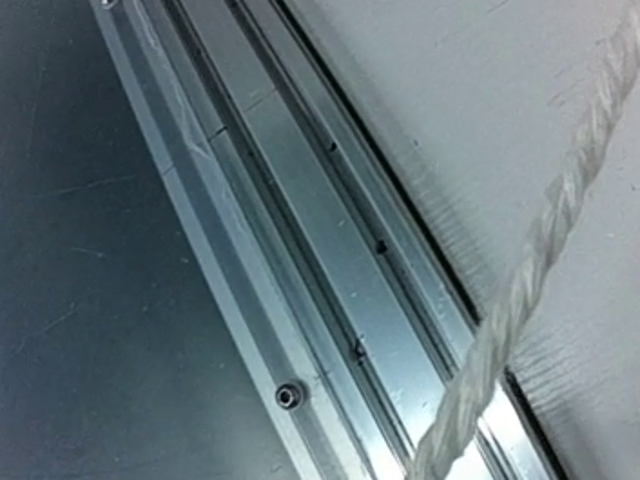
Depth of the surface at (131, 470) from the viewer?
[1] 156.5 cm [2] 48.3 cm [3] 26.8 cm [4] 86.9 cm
3
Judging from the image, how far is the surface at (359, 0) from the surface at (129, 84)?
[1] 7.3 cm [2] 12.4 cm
2
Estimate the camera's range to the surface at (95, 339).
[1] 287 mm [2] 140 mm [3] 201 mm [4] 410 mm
1
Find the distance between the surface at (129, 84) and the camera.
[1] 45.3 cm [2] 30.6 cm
2
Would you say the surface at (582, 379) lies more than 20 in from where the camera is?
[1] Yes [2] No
2
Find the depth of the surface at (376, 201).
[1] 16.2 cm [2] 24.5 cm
2
